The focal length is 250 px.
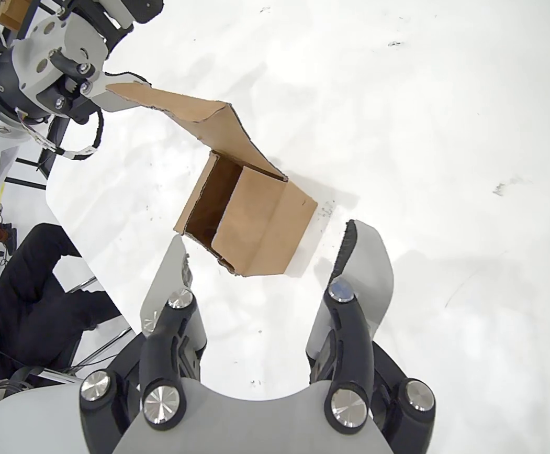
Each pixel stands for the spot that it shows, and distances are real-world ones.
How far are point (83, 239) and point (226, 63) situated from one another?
1.275ft

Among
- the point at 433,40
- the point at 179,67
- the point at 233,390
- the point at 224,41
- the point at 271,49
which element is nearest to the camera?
the point at 433,40

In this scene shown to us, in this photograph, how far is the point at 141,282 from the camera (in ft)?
1.158

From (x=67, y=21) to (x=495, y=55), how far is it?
33.7 centimetres

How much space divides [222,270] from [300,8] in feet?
1.054

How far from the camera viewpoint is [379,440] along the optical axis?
52 mm

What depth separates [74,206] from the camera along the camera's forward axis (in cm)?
46.6

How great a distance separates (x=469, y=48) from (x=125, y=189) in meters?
0.462

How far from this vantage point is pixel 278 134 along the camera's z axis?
28.1 cm

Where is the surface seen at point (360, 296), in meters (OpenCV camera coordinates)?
(0.026, 0.023, 0.082)

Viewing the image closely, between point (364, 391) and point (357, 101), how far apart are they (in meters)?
0.253

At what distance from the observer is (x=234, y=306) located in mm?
277

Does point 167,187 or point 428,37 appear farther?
point 167,187

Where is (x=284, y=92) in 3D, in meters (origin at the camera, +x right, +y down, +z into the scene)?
(0.006, -0.149, 0.285)

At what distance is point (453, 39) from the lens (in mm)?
214

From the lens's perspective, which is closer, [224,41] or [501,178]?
[501,178]

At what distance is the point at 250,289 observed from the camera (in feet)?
0.891

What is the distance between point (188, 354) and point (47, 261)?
120.4cm

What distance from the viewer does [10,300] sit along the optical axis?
0.794m

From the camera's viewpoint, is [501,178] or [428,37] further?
[428,37]

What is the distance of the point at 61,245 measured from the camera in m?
0.957

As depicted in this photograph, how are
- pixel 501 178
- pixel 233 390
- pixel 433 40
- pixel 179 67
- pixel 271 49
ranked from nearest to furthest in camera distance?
pixel 501 178
pixel 433 40
pixel 233 390
pixel 271 49
pixel 179 67

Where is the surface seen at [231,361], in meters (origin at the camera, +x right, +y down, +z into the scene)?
(-0.053, 0.151, 0.270)
